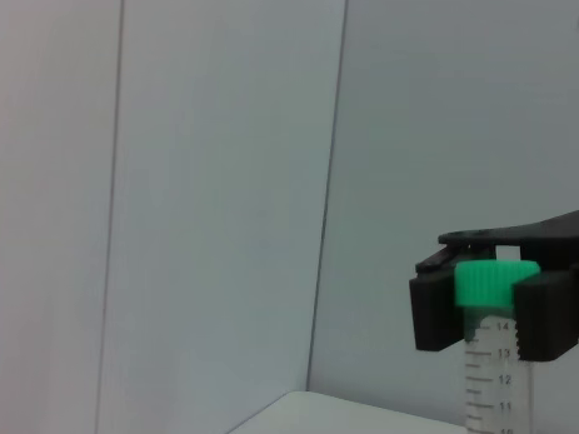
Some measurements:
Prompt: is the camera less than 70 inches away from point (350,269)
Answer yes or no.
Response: yes

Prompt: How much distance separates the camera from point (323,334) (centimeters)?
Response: about 89.5 centimeters

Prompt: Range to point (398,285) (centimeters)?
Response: about 85.6 centimeters

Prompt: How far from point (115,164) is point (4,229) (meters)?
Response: about 0.102 meters

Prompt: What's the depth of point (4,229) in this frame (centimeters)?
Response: about 43.3 centimeters

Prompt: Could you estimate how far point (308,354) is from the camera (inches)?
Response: about 35.2 inches

